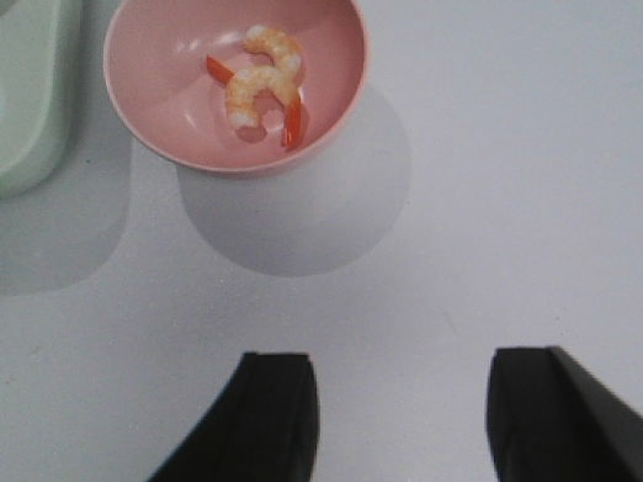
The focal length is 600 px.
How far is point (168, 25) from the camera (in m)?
0.338
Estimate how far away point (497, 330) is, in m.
0.339
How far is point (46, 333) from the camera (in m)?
0.330
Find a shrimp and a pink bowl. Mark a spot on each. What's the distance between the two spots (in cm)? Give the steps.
Shrimp: pixel (272, 42), depth ≈ 35.6 cm
Pink bowl: pixel (192, 9), depth ≈ 34.3 cm
Difference across the image ≈ 4.4 cm
Depth difference = 35.6 - 34.3 = 1.3 cm
Distance = √(difference across the image² + depth difference²) = √(4.4² + 1.3²) = 4.6 cm
